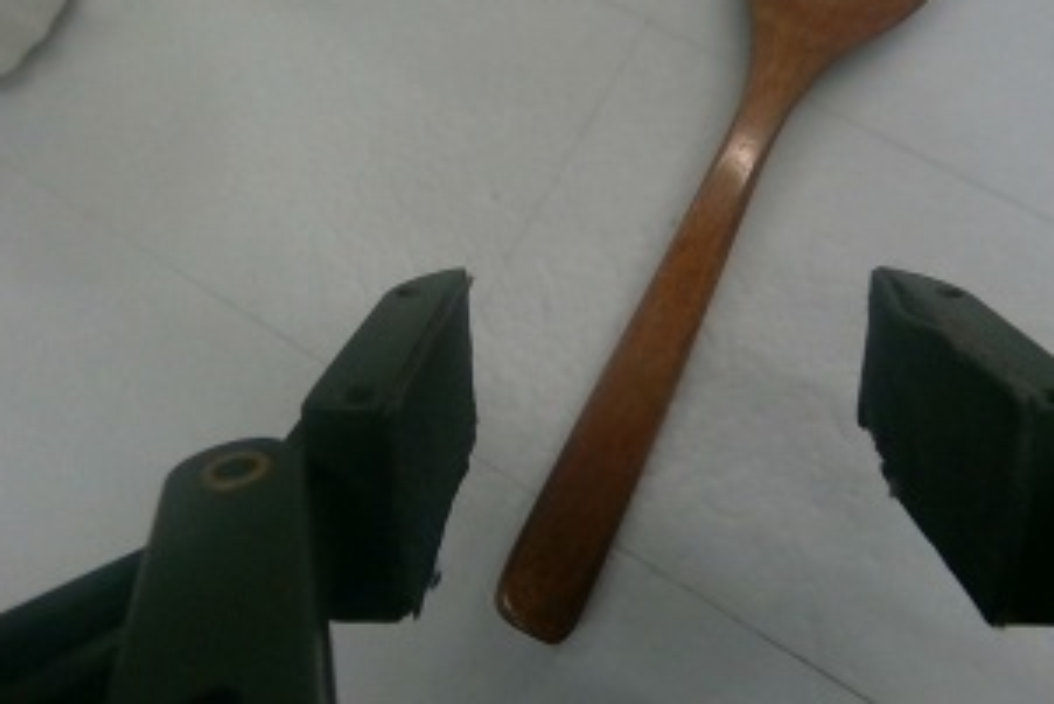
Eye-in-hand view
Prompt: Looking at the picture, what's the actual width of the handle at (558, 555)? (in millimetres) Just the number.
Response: 13

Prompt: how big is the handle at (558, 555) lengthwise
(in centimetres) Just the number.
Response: 11.1

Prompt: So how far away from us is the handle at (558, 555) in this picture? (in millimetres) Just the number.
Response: 138

